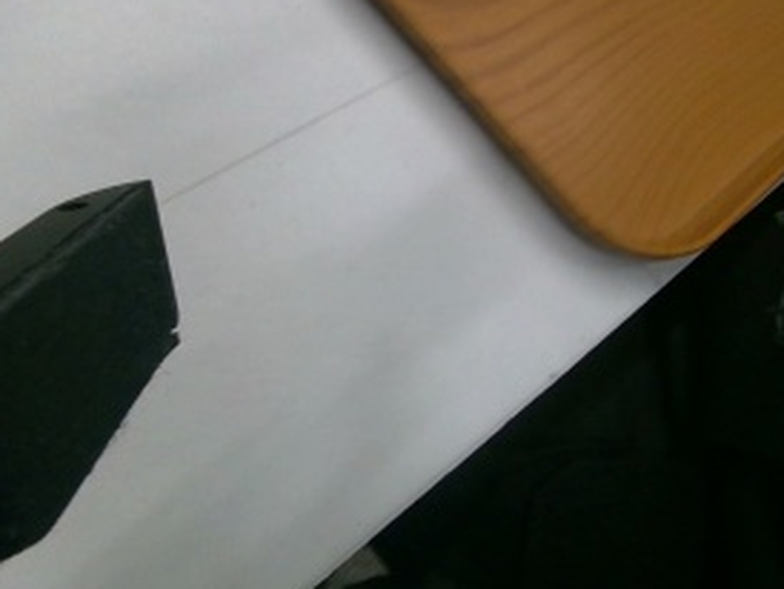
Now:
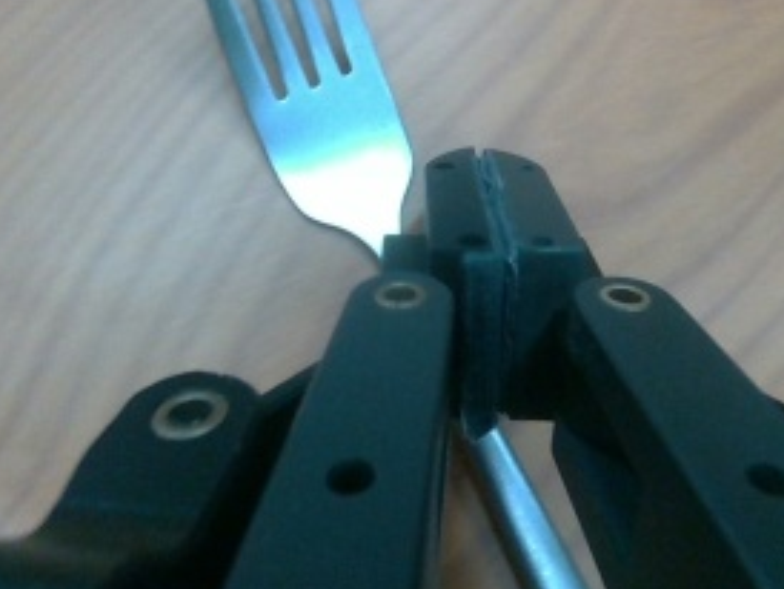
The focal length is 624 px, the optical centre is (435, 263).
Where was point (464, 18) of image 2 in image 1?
out of view
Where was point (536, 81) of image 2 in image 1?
out of view
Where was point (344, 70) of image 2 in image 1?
out of view
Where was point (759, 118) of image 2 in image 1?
out of view
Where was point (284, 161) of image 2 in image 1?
out of view
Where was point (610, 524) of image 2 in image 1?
on the gripper
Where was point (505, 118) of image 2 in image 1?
out of view
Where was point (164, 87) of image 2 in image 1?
out of view
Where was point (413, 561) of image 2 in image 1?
on the gripper
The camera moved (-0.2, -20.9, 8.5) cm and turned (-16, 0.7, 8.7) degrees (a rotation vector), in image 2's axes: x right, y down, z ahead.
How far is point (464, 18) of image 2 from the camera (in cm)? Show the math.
In image 1: out of view, so can't triangulate
Depth ≈ 11.2 cm
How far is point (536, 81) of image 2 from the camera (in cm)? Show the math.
In image 1: out of view, so can't triangulate
Depth ≈ 11.4 cm
